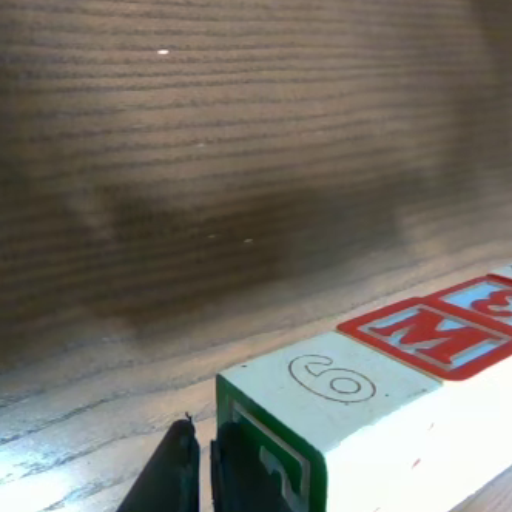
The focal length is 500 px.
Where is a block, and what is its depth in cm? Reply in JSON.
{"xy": [397, 407], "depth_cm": 8.2}
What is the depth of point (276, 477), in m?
0.08
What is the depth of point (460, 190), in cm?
22.0
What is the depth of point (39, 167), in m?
0.12
